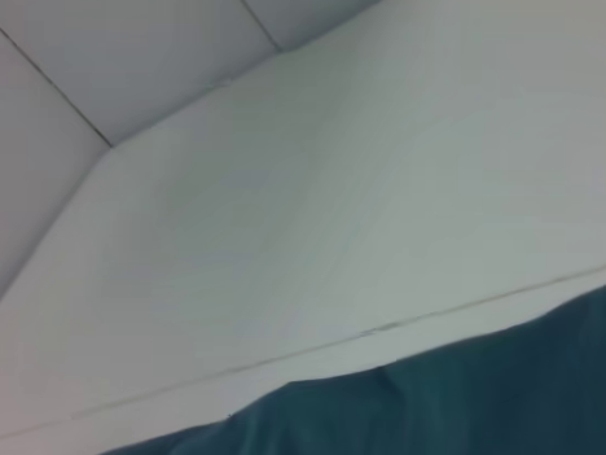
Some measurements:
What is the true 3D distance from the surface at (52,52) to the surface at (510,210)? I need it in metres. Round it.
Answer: 0.94 m
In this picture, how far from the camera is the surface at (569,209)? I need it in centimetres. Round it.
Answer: 48 cm
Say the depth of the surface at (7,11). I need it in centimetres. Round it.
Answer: 122 cm
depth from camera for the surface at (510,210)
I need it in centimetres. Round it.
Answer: 52 cm
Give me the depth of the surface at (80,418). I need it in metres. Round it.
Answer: 0.69 m
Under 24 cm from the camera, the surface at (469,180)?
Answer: no
